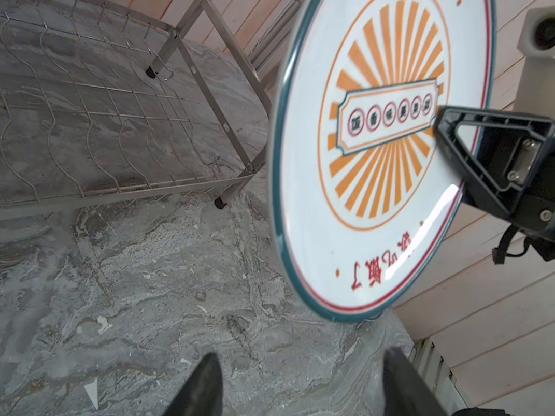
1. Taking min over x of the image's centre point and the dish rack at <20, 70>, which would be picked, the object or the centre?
the object
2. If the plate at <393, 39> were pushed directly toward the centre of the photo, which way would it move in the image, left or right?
left
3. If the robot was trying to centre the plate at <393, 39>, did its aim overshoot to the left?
yes
